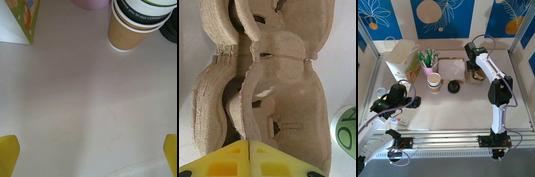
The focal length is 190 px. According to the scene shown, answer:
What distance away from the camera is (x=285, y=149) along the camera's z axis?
0.162 meters

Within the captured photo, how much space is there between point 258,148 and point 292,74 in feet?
0.239

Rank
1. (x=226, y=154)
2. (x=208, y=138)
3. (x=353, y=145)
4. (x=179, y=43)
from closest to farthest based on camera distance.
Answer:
1. (x=226, y=154)
2. (x=208, y=138)
3. (x=179, y=43)
4. (x=353, y=145)

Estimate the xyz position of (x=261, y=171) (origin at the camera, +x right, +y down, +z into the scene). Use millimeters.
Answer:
(-2, 29, 67)

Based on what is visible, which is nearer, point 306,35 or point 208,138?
point 208,138

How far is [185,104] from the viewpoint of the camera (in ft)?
0.678

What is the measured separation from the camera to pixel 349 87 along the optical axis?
0.897 feet

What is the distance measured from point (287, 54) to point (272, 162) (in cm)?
8.5

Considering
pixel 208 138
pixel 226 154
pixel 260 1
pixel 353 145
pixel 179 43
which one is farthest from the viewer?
pixel 353 145

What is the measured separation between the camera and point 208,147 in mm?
119

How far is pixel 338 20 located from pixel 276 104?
15.4 cm

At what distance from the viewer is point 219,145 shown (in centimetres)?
12.6

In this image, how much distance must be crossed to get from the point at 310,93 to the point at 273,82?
46mm

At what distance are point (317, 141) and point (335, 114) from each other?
0.125 m

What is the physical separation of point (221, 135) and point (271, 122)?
0.052m

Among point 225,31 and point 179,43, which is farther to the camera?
point 179,43

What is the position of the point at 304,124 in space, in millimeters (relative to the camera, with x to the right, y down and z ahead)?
(32, 31, 167)

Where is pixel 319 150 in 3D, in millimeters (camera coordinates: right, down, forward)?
(40, 49, 156)

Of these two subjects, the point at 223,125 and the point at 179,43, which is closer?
the point at 223,125

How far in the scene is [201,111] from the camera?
12.3cm

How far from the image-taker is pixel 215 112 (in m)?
0.124

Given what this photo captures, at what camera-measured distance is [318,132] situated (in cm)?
16.2

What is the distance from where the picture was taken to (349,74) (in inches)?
10.63
